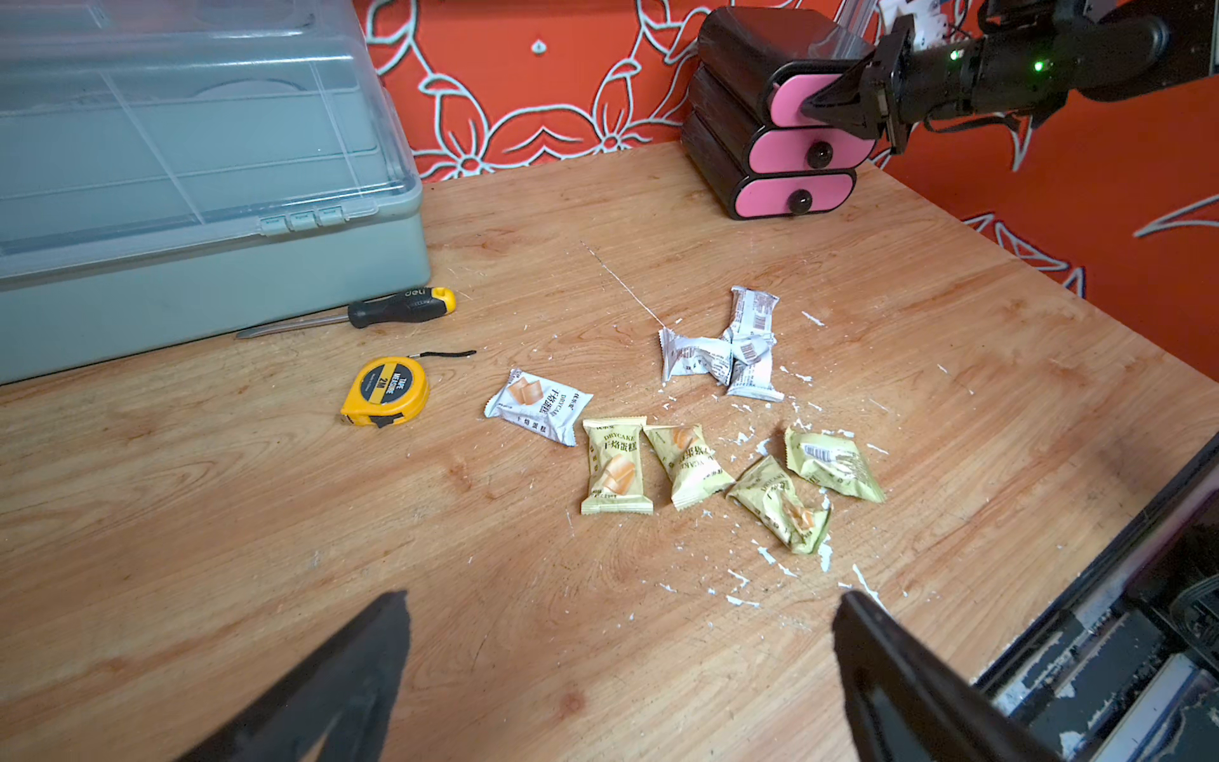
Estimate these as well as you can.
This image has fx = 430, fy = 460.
Operator: Would shoving the yellow tape measure at [387, 398] leftward bring it closer to the middle of the picture?
Robot: No.
Operator: Right or left: which direction should I push the screwdriver at [416, 305] to widen its gap from the photo's centre line?
Robot: Left.
